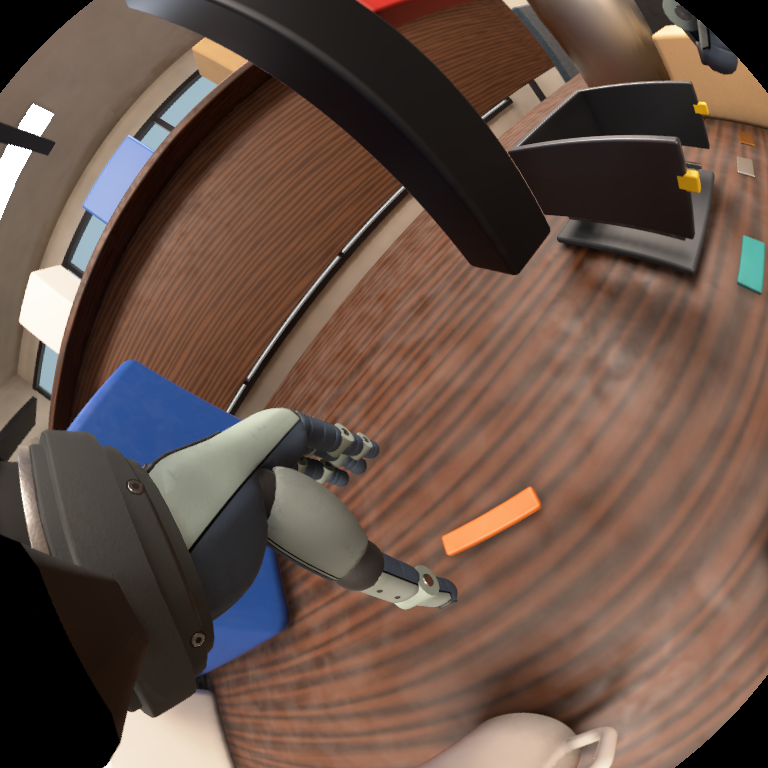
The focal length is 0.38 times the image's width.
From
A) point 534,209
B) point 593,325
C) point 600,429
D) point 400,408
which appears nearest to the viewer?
point 534,209

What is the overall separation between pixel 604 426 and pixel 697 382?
9.1 centimetres

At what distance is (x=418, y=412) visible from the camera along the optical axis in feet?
1.10

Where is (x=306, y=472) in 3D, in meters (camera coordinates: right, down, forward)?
(-0.045, 0.052, 0.160)

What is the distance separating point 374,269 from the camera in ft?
2.20

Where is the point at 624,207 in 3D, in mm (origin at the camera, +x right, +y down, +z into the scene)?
(214, -157, 160)

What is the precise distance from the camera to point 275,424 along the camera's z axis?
97 millimetres

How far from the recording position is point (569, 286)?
0.849 feet

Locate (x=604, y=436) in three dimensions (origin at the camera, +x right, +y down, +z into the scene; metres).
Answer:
(0.170, 0.040, 0.176)

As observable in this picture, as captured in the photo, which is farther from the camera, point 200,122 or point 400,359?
point 200,122

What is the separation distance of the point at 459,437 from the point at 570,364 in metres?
0.13

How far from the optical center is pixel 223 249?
84.8 cm

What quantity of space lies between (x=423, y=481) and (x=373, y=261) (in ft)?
8.57

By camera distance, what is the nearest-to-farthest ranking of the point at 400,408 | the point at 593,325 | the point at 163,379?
the point at 593,325, the point at 400,408, the point at 163,379

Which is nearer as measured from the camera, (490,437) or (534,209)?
(534,209)

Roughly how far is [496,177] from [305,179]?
103.9 cm

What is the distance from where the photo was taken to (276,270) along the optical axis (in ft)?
3.16

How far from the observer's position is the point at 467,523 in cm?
21.6

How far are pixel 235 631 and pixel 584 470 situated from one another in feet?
1.36

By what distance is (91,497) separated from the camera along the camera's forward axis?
25mm

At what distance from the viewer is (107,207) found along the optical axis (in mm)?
524

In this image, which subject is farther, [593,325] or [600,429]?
[593,325]

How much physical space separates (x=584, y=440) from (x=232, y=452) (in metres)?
0.23
